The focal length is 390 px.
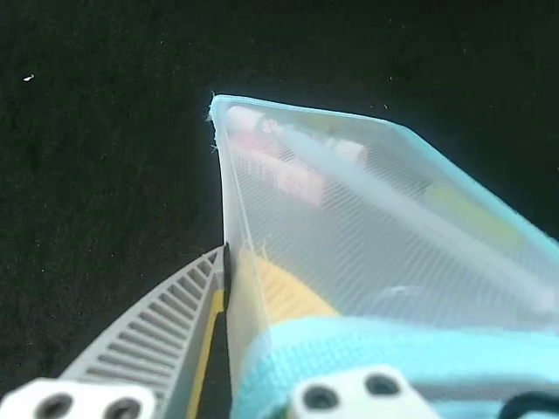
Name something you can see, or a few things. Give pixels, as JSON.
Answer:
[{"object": "mesh pouch", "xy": [350, 227]}]

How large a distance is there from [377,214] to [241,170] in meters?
0.086

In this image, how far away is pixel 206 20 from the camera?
289mm

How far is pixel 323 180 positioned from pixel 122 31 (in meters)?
0.180

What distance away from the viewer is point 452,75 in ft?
0.964

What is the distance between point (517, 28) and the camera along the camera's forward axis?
0.300m

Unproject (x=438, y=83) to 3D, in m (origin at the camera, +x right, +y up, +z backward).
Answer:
(0.117, 0.092, -0.293)

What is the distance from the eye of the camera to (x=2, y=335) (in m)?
0.260

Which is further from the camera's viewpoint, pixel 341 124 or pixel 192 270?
pixel 341 124

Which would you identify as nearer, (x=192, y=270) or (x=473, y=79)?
(x=192, y=270)

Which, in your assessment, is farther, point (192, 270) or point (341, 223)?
point (341, 223)

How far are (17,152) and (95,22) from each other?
0.107 meters

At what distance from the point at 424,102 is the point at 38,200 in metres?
0.280

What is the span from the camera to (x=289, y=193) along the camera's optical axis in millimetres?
234

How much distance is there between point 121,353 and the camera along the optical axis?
0.296ft

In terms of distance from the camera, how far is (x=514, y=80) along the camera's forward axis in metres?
0.296

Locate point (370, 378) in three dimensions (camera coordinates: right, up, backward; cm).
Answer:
(1.9, -3.5, -8.2)

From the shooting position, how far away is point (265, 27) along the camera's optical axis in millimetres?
290
